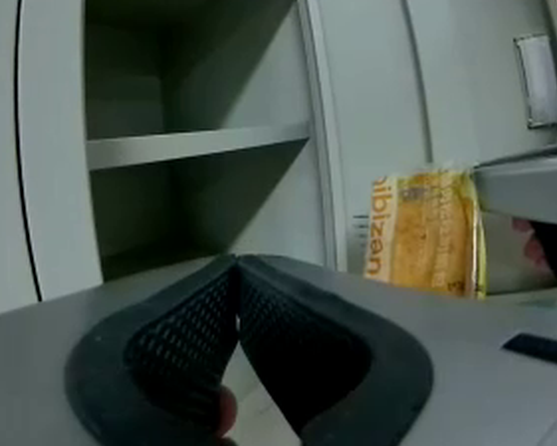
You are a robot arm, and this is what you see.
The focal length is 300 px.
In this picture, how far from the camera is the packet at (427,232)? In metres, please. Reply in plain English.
The distance between the lens and the packet at (427,232) is 0.179 metres.

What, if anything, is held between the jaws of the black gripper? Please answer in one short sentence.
The gripper does not appear to be holding any object.

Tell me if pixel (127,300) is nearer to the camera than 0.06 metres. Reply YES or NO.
NO.

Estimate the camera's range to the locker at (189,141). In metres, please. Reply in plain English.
The estimated depth of the locker at (189,141) from the camera is 0.226 metres.

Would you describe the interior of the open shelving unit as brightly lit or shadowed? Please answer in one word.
Shadowed

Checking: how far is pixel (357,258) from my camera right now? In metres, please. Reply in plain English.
The picture puts pixel (357,258) at a depth of 0.356 metres.

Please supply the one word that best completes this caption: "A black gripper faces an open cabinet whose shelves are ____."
Empty

